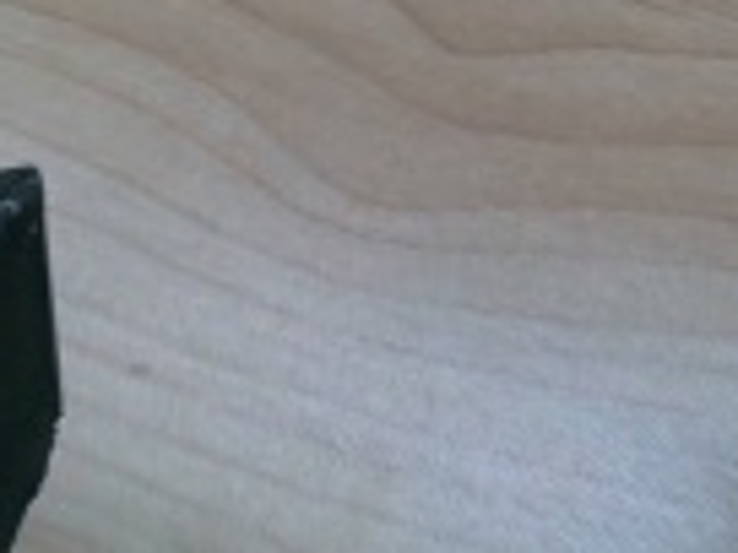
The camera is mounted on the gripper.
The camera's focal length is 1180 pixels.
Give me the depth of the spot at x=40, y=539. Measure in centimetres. approx. 13.0cm
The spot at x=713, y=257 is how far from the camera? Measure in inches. approx. 5.4in
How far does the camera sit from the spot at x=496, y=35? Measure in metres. approx. 0.153m
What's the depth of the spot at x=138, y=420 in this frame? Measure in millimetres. approx. 135mm
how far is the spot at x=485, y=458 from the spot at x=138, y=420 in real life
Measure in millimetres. approx. 39mm
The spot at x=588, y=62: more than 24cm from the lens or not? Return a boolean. false
